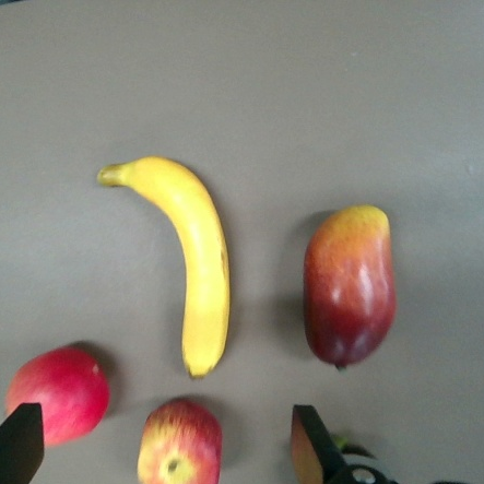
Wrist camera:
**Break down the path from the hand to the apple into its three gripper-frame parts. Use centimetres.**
right by 0.1 cm; down by 8.7 cm; forward by 14.2 cm

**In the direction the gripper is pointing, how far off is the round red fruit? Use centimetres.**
14.8 cm

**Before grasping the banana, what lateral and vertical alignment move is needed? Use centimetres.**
right by 0.9 cm; up by 5.6 cm

